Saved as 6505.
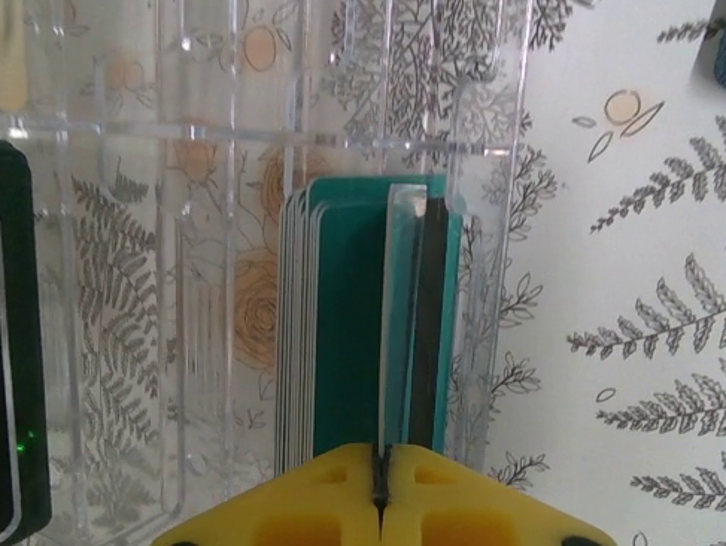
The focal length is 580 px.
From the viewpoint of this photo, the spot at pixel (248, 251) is eighteen centimetres away.
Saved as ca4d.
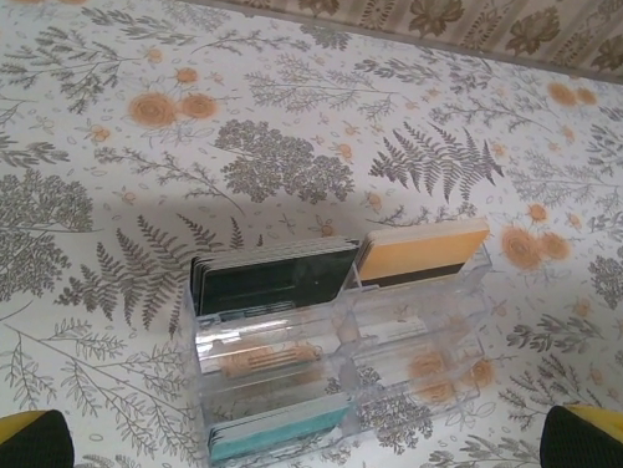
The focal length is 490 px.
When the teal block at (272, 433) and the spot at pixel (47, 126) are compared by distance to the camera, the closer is the teal block at (272, 433).
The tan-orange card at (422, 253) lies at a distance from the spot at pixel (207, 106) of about twenty-six centimetres.
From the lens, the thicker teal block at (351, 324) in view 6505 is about eleven centimetres away.
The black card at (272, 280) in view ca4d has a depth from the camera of twenty-six centimetres.
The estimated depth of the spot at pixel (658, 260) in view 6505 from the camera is thirteen centimetres.
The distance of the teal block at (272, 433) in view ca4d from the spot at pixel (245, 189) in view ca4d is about twenty-one centimetres.
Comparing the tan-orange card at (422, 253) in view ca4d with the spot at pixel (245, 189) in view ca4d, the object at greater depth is the spot at pixel (245, 189) in view ca4d.
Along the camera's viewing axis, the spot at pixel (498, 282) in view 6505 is fifteen centimetres out.
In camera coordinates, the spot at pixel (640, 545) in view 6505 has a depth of fourteen centimetres.
